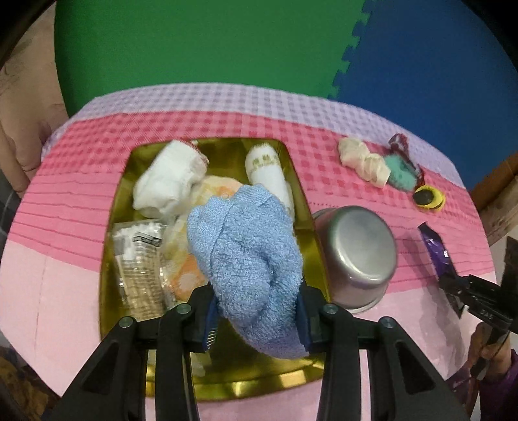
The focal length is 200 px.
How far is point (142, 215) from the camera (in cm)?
18.5
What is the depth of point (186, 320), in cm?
7.0
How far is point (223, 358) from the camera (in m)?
0.140
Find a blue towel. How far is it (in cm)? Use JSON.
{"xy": [243, 246], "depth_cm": 9.9}
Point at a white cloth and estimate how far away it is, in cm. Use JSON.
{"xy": [161, 192], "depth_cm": 15.2}
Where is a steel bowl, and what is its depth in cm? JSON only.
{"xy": [356, 240], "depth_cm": 17.1}
